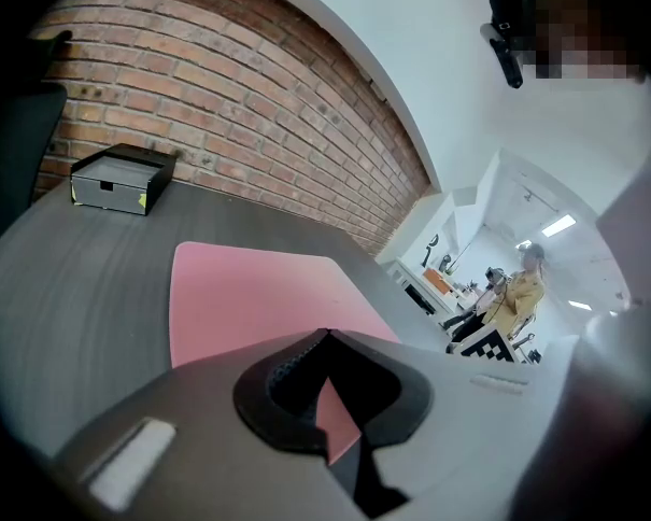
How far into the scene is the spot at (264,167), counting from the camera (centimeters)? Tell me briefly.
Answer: The distance between the lens and the spot at (264,167) is 52.6 centimeters.
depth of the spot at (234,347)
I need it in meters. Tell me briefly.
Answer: Relative to the camera, the spot at (234,347) sits at a depth of 0.181 meters.
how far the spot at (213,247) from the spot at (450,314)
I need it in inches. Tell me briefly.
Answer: Taking depth into account, the spot at (213,247) and the spot at (450,314) are 53.1 inches apart.
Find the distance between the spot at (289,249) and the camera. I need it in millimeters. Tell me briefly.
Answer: The camera sees the spot at (289,249) at a depth of 465 millimeters.
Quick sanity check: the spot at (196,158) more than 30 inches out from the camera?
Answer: No
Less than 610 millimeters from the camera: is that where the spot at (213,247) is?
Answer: Yes
